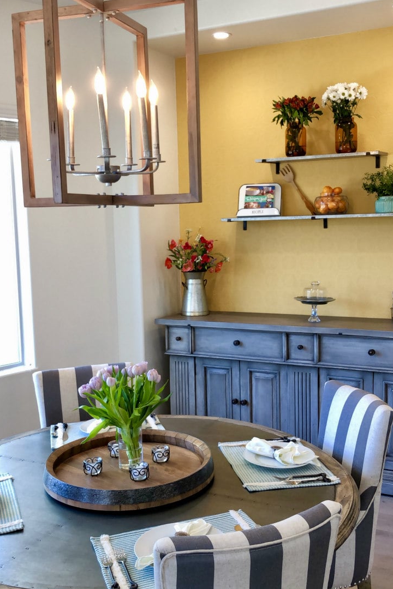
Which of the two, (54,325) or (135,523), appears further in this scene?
(54,325)

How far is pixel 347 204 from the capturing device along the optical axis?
150 inches

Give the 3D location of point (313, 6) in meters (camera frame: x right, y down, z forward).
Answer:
(0.64, -1.57, 3.37)

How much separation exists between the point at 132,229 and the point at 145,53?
2.05 meters

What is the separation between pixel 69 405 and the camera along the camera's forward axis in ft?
9.02

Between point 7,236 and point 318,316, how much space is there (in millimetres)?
1967

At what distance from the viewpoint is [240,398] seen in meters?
3.80

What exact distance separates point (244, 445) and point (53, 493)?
0.71 m

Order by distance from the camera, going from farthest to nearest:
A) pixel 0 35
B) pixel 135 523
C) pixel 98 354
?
pixel 98 354 > pixel 0 35 > pixel 135 523

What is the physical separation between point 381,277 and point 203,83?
69.8 inches

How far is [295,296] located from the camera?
13.4 ft

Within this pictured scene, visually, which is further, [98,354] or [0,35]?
[98,354]

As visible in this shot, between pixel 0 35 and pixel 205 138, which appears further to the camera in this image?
pixel 205 138

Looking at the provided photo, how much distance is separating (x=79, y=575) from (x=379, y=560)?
180 centimetres

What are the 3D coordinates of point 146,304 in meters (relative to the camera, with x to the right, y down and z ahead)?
(-0.33, 0.07, 4.06)

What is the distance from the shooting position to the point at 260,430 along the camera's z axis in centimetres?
238

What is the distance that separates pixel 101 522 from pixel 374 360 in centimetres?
212

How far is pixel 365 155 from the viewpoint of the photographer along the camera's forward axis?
361cm

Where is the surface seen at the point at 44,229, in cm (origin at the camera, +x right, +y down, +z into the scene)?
(-90, -39, 369)

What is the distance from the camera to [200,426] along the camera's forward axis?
2433mm

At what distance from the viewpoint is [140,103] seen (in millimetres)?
1713

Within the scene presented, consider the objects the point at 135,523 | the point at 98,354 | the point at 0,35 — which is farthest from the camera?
the point at 98,354

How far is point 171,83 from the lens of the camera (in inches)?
168
